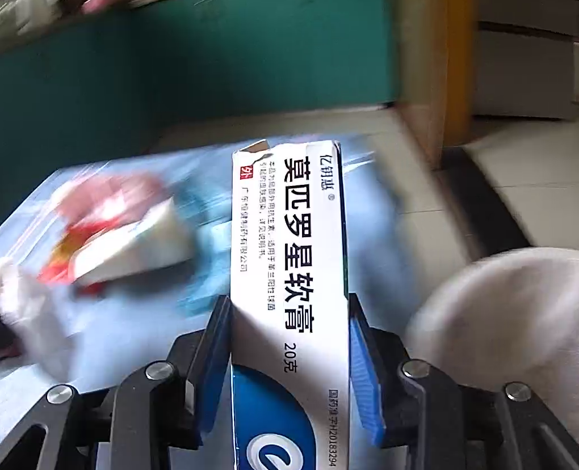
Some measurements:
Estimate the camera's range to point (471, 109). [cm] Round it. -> Approx. 146 centimetres
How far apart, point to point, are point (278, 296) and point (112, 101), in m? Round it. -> Approx. 1.55 metres
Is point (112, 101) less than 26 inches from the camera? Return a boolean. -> False
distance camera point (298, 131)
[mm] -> Approx. 1609 millimetres
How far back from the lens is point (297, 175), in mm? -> Approx. 124 millimetres
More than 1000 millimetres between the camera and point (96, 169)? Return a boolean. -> False
